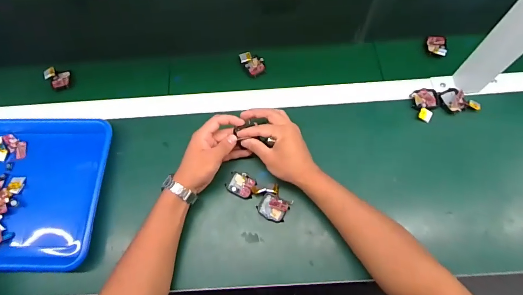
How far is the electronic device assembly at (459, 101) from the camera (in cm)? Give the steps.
Edges: (442, 106), (479, 103)
Actual size: about 6.5 cm
Size in pixels = sqrt((479 - 442)^2 + (106 - 103)^2) = 37 px
Focal length: about 310 px
Depth = focal length * actual size / size in pixels = 310 * 6.5 / 37 = 54.5 cm
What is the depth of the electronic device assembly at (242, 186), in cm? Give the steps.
Edges: (225, 183), (251, 196)
Actual size: about 4.8 cm
Size in pixels = sqrt((251 - 225)^2 + (196 - 183)^2) = 29 px
Depth = focal length * actual size / size in pixels = 310 * 4.8 / 29 = 51.3 cm
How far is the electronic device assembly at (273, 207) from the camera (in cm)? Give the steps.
Edges: (260, 201), (285, 214)
Actual size: about 4.7 cm
Size in pixels = sqrt((285 - 260)^2 + (214 - 201)^2) = 28 px
Depth = focal length * actual size / size in pixels = 310 * 4.7 / 28 = 52.0 cm
